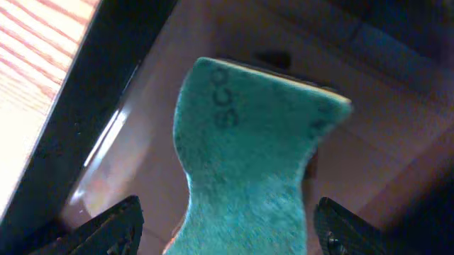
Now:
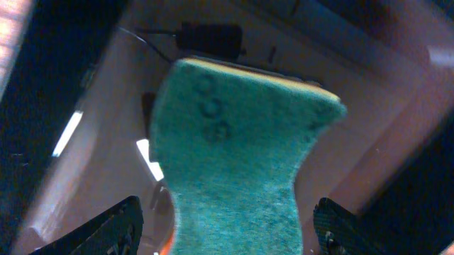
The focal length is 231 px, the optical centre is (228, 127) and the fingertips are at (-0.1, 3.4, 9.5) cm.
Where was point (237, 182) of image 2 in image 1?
[243, 169]
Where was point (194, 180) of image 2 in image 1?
[205, 163]
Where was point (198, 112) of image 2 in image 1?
[211, 100]
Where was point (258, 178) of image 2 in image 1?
[263, 169]
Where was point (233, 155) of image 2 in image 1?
[240, 142]
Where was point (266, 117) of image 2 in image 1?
[271, 110]
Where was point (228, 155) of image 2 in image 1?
[235, 142]
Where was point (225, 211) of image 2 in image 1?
[230, 197]
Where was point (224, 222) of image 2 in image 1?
[228, 207]
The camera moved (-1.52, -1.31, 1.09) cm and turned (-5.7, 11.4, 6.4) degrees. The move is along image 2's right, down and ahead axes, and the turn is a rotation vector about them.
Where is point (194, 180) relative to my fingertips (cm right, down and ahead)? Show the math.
Same point in image 1: (205, 163)
Lens distortion: small
Without the rotation = (205, 163) rotated by (5.7, -11.4, -6.4) degrees = (161, 146)
Parallax in y = 146 − 180 = -34 px
Pixels from centre = 146 − 127 = 19 px
Depth = (focal length × move down − pixels from centre × move ahead) / parallax = (231 × (-1.31) − 19 × 1.09) / (-34) = (-302.61 − 20.71) / (-34) = -323.32 / (-34) = 9.5 cm
Right of the camera = (x − centre x) × depth / focal length = (194 − 228) × 9.5 / 231 = -1.4 cm
Down from the camera = (y − centre y) × depth / focal length = (180 − 127) × 9.5 / 231 = 2.2 cm
From the fingertips = (right, down, depth) − fingertips = (-1.4, 2.2, 9.5) − (-0.1, 3.4, 9.5) = (-1.3, -1.2, 0.0) cm
If I closed now, would that point be between the fingertips? maybe
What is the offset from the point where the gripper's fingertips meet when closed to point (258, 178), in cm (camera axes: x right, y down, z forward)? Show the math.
Same point in image 1: (263, 169)
Lens distortion: small
Without the rotation = (263, 169) rotated by (5.7, -11.4, -6.4) degrees = (220, 144)
Parallax in x = 220 − 258 = -38 px
Pixels from centre = 220 − 228 = -8 px
Depth = (focal length × move right − pixels from centre × move ahead) / parallax = (231 × (-1.52) − (-8) × 1.09) / (-38) = (-351.12 − (-8.72)) / (-38) = -342.4 / (-38) = 9.0 cm
Right of the camera = (x − centre x) × depth / focal length = (258 − 228) × 9.0 / 231 = 1.2 cm
Down from the camera = (y − centre y) × depth / focal length = (178 − 127) × 9.0 / 231 = 2.0 cm
From the fingertips = (right, down, depth) − fingertips = (1.2, 2.0, 9.0) − (-0.1, 3.4, 9.5) = (1.3, -1.4, -0.5) cm
If I closed now, would that point be between the fingertips? maybe
